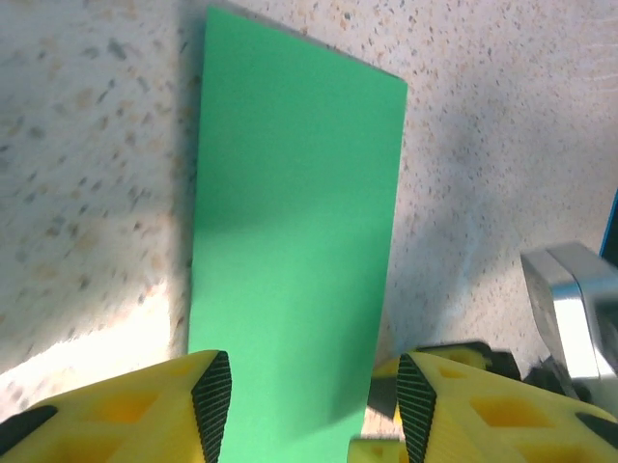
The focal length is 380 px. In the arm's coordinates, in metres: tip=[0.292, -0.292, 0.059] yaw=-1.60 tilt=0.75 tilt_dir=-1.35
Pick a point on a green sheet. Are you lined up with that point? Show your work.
Green sheet: pixel (301, 124)
Spot straight below the gripper: (219, 299)
Error right in the picture ≈ 0.039 m
Error up in the picture ≈ 0.057 m
Picture right, in the arm's axes = (cos(yaw), sin(yaw)) = (cos(-1.60), sin(-1.60)) = (-0.029, -1.000)
Picture up, in the arm's axes = (-sin(yaw), cos(yaw)) = (1.000, -0.029)
Move = error right · picture right + error up · picture up = 0.039 · (-0.029, -1.000) + 0.057 · (1.000, -0.029) = (0.056, -0.041) m
New position = tip + move = (0.292, -0.292) + (0.056, -0.041) = (0.348, -0.333) m
Distance to move = √(0.056² + (-0.041)²) = 0.069 m
Lined up (within 0.02 m)? 0.069 ≥ 0.02, so no
